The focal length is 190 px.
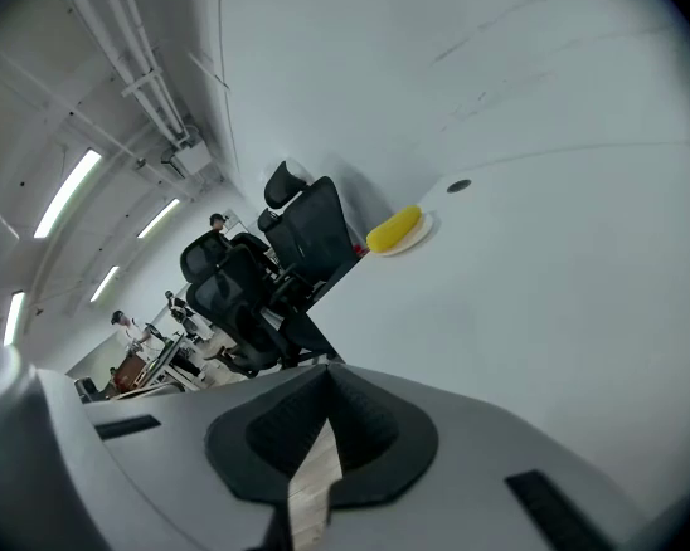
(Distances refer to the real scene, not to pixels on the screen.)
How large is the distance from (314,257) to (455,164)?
3.261 feet

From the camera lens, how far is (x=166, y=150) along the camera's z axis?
2061 millimetres

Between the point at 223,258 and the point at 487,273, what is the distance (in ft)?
3.726

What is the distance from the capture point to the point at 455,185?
1.561 feet

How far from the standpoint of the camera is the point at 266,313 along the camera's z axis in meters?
1.123

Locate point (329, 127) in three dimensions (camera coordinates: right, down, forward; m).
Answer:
(-0.065, -0.716, 0.780)

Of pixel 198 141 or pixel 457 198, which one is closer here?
pixel 457 198

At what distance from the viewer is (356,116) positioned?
2.061 feet

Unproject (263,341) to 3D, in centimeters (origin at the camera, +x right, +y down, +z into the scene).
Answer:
(-49.7, 41.3, 108.4)

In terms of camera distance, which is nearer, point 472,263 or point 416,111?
point 472,263

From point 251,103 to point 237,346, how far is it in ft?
5.879

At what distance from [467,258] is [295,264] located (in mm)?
1436

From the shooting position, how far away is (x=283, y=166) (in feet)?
2.895

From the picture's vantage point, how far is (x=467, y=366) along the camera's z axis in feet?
0.519

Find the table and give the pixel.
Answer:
(578, 292)

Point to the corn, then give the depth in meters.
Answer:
(395, 232), 0.420 meters

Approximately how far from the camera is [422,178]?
2.168 ft

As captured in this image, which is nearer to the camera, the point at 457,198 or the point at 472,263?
the point at 472,263

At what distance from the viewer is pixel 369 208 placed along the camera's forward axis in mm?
1081
